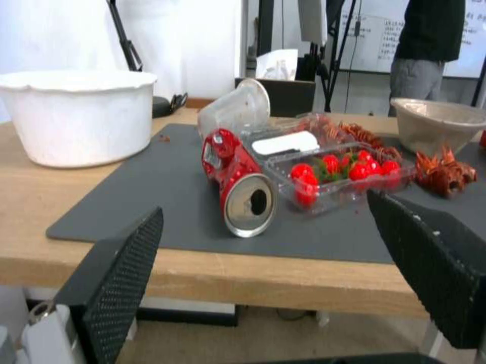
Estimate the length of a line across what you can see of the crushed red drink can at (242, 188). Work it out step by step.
Actual size ≈ 13.2 cm
Edge pixels: (219, 129), (260, 232)
Apparent size = sqrt((260 - 219)^2 + (232 - 129)^2) = 111 px
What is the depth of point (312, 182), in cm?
30.3
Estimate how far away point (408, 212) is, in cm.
9.1
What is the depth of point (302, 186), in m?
0.28
